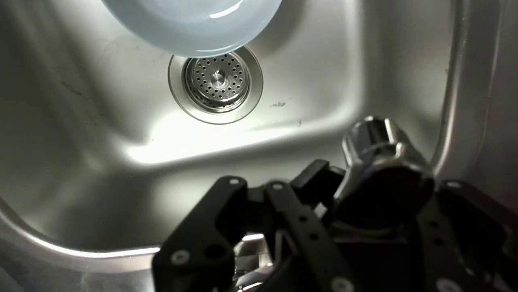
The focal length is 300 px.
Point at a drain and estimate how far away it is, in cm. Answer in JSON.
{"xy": [257, 81], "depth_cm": 39.7}
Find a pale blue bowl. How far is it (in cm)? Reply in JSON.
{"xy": [194, 37], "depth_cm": 34.4}
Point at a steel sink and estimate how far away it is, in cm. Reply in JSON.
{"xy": [315, 69], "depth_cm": 38.9}
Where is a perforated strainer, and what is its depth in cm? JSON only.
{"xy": [218, 79], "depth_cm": 39.6}
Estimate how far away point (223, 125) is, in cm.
42.9
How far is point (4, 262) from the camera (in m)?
0.316
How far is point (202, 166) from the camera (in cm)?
43.8
